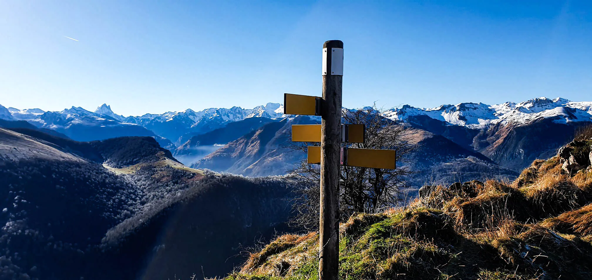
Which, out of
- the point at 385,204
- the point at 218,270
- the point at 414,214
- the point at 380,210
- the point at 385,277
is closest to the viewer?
the point at 385,277

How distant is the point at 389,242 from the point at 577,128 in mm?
20913

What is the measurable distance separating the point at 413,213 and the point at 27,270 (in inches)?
3533

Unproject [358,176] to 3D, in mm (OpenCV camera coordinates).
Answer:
(2828, 1665, 13406)

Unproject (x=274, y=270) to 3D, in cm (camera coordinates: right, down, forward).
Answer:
(-40, 247, 557)

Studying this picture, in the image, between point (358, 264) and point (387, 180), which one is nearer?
point (358, 264)

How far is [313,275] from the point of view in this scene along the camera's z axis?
465cm

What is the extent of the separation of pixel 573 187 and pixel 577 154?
98.1 inches

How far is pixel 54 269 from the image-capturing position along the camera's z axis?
6831 cm

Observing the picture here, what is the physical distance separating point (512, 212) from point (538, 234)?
39.1 inches

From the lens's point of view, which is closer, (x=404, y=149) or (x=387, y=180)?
(x=387, y=180)

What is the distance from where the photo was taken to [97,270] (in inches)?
2842

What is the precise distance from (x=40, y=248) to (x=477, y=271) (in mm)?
93334

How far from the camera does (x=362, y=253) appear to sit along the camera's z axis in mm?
4801

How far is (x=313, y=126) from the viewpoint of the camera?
379 cm

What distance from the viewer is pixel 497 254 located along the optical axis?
4.29 metres

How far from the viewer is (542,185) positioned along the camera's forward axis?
20.5 ft

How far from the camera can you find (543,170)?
8.38 meters

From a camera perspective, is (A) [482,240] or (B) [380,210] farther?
(B) [380,210]

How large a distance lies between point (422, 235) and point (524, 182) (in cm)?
524

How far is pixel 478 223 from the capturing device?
551 centimetres

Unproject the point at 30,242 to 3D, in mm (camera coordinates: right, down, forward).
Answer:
(-62846, 24338, 69812)

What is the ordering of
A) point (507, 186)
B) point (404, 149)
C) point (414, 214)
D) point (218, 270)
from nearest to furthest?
point (414, 214) < point (507, 186) < point (404, 149) < point (218, 270)
